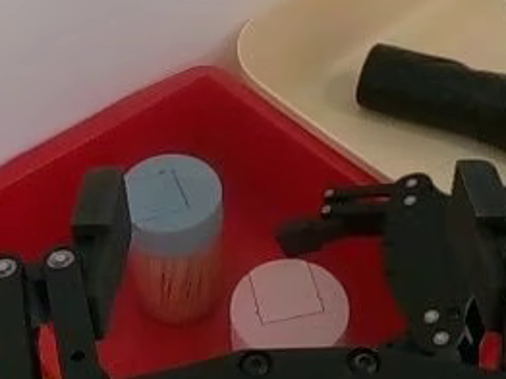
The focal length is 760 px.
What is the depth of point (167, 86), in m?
0.447
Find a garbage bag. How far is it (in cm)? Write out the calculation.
Position in the image: (483, 93)
Endpoints: (475, 138), (496, 71)
Span in pixels = sqrt((496 - 475)**2 + (138 - 71)**2) = 70 px
Actual span ~ 4.7 cm
Depth = focal length * actual span / span in pixels = 760 * 4.7 / 70 = 51.0 cm
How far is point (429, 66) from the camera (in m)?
0.517
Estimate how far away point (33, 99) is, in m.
0.390
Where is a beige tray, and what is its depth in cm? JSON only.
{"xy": [309, 35], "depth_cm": 53.3}
